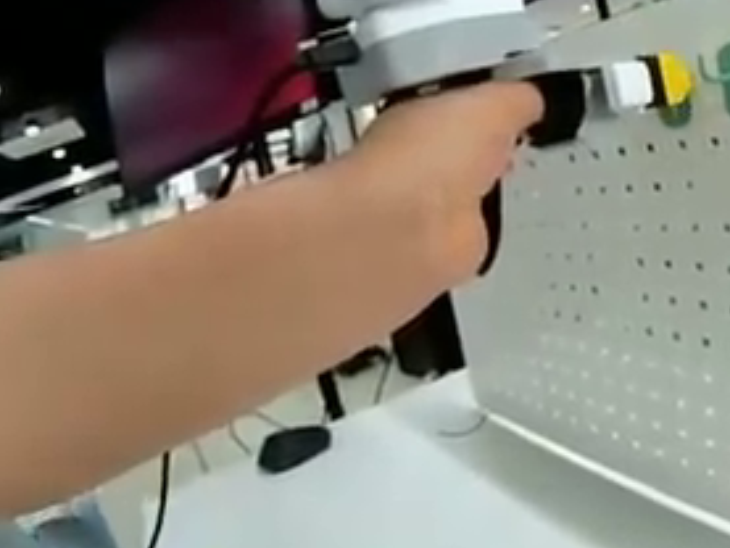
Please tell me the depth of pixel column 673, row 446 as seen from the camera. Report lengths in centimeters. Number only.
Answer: 35.6
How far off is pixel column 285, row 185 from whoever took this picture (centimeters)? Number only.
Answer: 18.0
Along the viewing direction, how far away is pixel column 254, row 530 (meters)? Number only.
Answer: 0.523
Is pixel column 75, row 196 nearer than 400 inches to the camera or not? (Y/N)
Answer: Y
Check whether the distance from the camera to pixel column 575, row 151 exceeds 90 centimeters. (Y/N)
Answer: N
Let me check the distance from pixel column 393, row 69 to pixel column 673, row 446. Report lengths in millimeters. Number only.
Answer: 340
